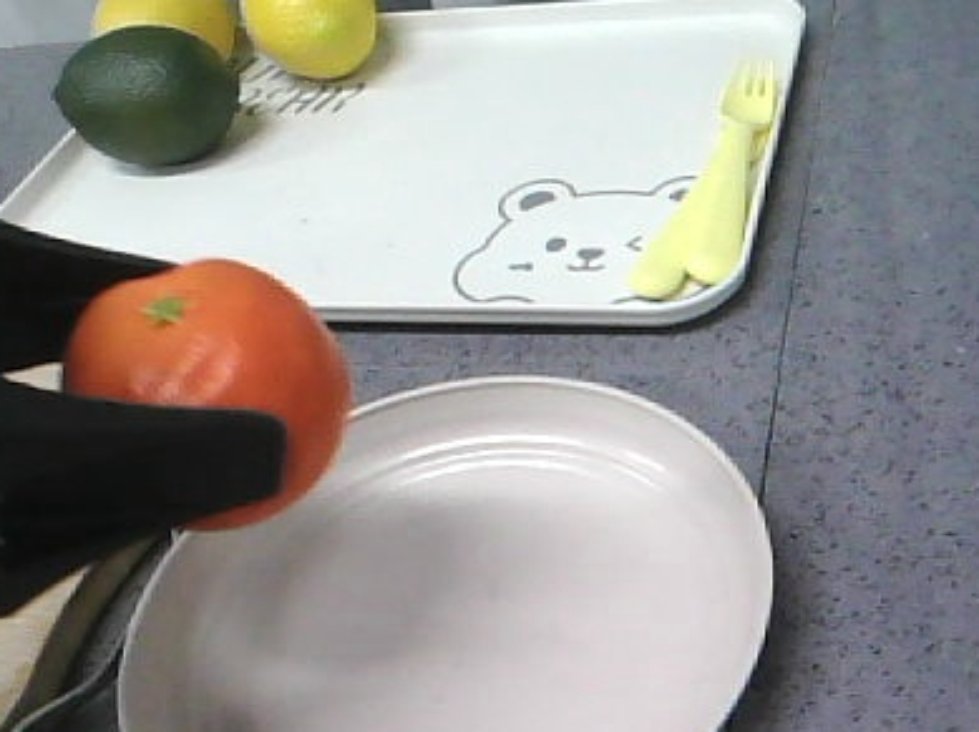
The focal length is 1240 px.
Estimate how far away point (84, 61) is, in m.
0.60
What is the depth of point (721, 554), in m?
0.38
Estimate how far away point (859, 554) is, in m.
0.39
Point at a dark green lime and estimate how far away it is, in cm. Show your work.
Position in the image: (147, 91)
Endpoints: (116, 158), (179, 32)
Size in pixels = √((179 − 116)² + (158 − 32)²) = 141 px
Actual size ≈ 6.8 cm
Distance from the camera = focal length × actual size ÷ size in pixels = 1240 × 6.8 ÷ 141 = 59.8 cm
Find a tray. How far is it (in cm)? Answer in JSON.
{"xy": [411, 187], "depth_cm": 58.5}
